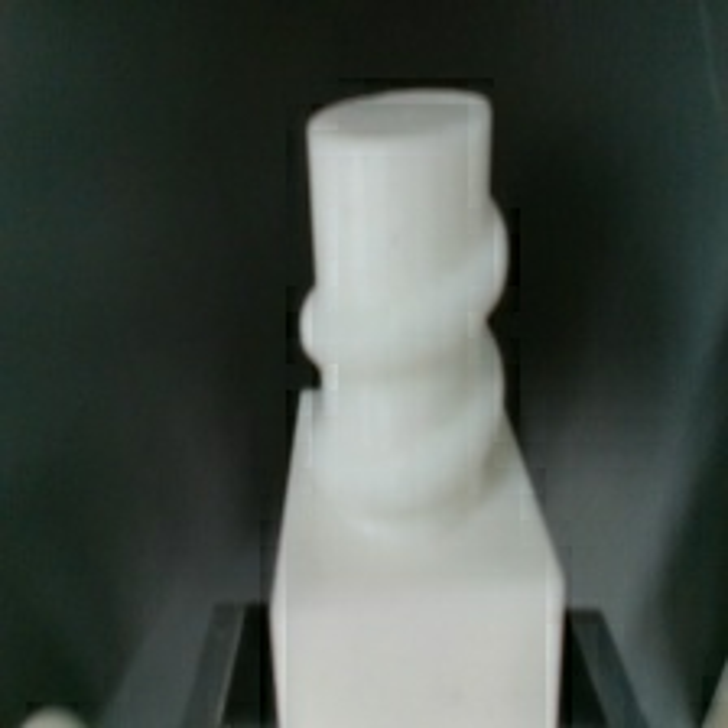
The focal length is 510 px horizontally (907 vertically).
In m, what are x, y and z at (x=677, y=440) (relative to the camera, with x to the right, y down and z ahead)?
(0.055, 0.008, 0.092)

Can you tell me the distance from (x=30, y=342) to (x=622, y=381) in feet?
0.324

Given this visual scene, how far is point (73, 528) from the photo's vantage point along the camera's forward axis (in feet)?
0.294

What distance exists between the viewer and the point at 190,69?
0.077 meters

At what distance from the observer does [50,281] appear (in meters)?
0.082

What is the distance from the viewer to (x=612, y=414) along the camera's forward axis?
9.0cm

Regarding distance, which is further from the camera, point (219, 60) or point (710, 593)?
point (710, 593)

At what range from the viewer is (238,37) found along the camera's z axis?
7.7 centimetres

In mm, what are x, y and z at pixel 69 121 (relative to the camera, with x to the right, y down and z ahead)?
(-45, -20, 78)

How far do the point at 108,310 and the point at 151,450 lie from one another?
0.58 inches

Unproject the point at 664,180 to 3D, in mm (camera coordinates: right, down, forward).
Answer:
(47, -16, 83)

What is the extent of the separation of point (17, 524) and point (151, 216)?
4.0 cm

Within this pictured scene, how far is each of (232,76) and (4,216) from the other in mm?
38

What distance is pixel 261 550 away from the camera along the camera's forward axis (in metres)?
0.092

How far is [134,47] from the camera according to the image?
0.076 meters

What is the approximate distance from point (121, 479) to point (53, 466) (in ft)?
0.037

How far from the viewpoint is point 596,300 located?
86 mm

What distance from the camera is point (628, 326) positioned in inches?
3.44
